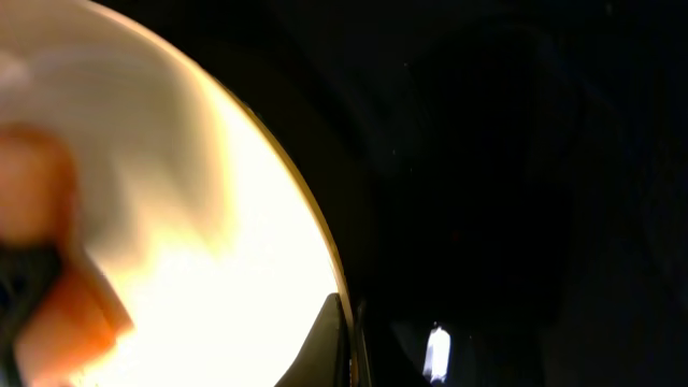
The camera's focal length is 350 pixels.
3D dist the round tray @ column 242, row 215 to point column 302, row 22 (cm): 5
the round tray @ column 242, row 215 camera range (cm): 10
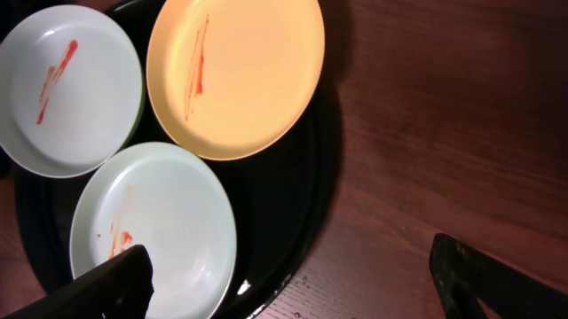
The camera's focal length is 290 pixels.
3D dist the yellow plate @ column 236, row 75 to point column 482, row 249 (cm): 25
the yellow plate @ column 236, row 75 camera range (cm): 27
